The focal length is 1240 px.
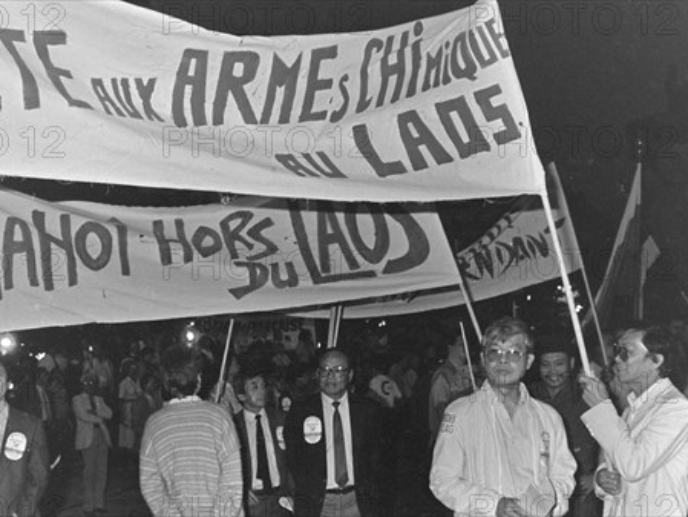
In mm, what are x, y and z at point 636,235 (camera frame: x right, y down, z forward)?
(2571, -202, 10990)

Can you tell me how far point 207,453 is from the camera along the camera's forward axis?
22.6 feet

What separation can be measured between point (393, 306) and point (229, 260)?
2804 mm

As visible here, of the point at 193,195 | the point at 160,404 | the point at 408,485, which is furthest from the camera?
the point at 193,195

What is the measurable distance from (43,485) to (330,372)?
82.2 inches

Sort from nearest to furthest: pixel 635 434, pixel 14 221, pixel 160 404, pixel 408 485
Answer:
pixel 635 434 < pixel 14 221 < pixel 408 485 < pixel 160 404

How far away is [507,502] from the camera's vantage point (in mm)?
6077

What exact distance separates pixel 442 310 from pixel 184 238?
1377cm

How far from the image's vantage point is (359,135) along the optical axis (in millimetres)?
6969

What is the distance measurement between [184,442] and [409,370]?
1123 cm

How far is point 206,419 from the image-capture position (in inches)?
273

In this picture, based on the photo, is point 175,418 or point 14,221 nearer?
point 175,418

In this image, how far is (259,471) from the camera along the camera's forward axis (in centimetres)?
903

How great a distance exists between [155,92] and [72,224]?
270cm

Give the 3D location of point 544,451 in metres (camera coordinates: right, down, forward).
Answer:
(1.02, 0.98, 6.33)

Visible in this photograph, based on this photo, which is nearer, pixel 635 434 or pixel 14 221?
pixel 635 434

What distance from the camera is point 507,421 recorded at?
20.6 ft

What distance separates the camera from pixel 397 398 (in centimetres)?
1529

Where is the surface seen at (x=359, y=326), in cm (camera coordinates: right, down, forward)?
(31, 138, 2544)

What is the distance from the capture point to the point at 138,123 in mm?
6494

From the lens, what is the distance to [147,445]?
6963mm

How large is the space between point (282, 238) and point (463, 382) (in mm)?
3528

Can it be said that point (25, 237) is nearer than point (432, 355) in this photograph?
Yes
